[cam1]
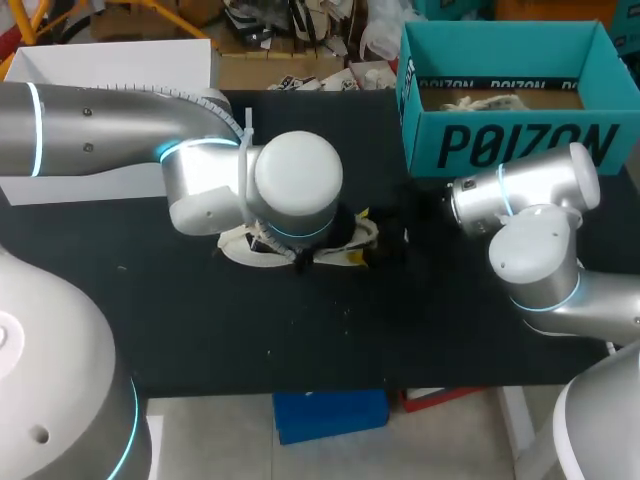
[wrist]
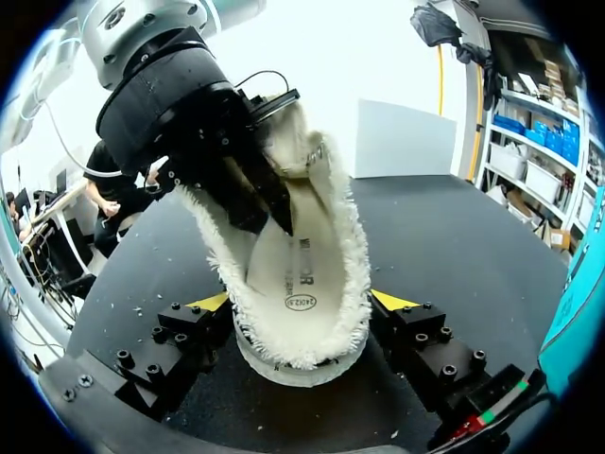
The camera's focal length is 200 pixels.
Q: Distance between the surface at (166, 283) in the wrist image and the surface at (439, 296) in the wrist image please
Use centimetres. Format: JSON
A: {"answer_cm": 22.6}
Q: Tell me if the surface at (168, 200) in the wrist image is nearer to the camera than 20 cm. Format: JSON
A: {"answer": false}
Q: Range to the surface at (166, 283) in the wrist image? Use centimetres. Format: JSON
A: {"answer_cm": 13.9}
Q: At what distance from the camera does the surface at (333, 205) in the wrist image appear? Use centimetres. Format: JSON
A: {"answer_cm": 10.4}
